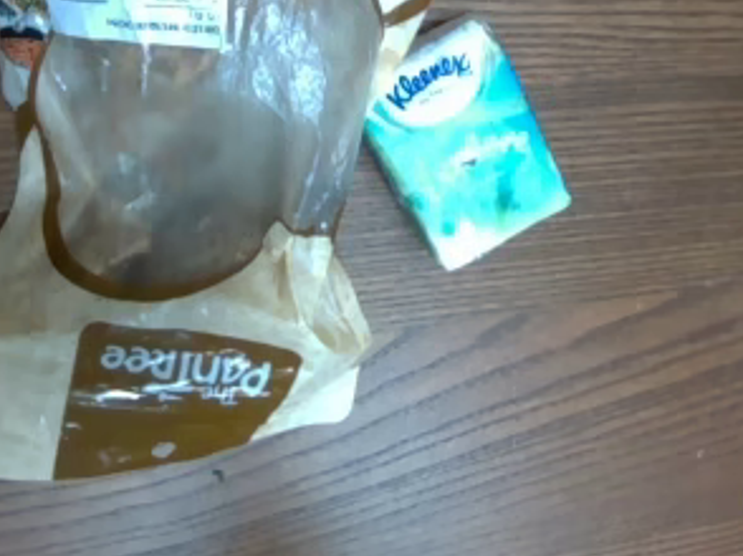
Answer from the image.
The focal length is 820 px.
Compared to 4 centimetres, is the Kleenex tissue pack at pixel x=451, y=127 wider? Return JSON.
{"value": true}

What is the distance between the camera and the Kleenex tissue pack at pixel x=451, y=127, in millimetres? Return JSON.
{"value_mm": 273}

